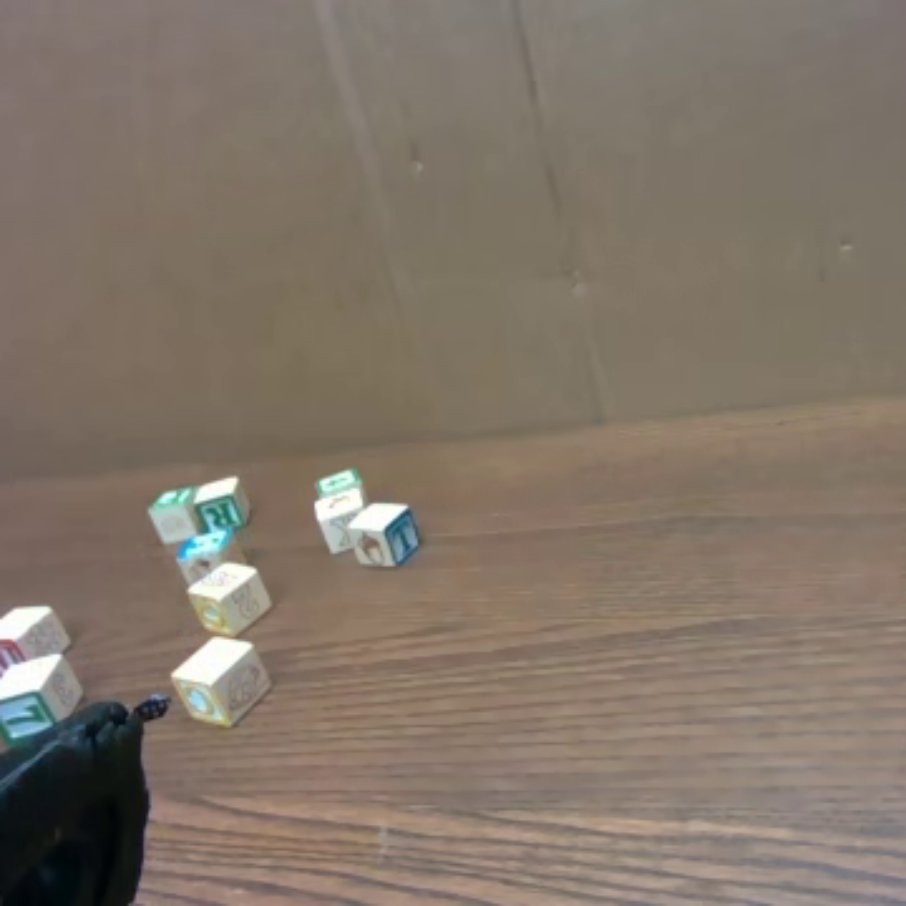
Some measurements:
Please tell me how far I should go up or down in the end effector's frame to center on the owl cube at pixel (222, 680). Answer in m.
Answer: down 0.199m
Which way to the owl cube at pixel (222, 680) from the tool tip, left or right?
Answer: left
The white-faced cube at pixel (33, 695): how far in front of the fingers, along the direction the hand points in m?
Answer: 0.256m
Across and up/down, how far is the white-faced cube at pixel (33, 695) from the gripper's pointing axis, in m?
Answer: left 0.282m / down 0.220m
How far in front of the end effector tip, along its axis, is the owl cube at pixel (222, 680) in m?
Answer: 0.244m
